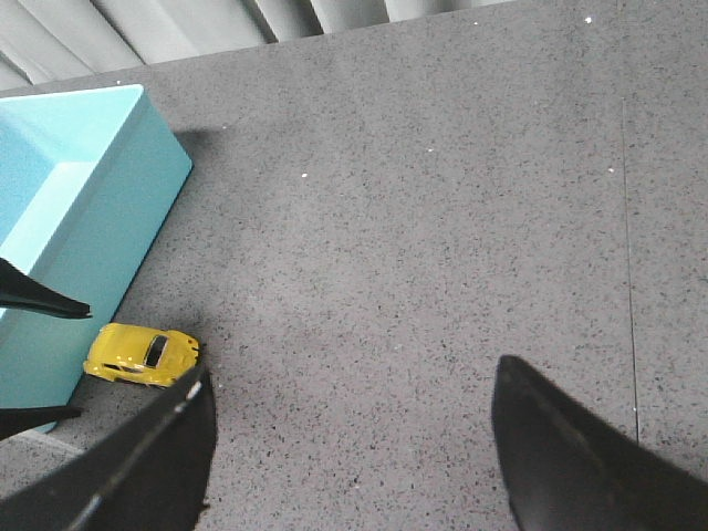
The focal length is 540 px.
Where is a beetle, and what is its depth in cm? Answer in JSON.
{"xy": [142, 354], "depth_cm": 43.0}
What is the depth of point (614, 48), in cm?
48.5
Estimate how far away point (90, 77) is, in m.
0.795
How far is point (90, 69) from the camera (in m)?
0.788
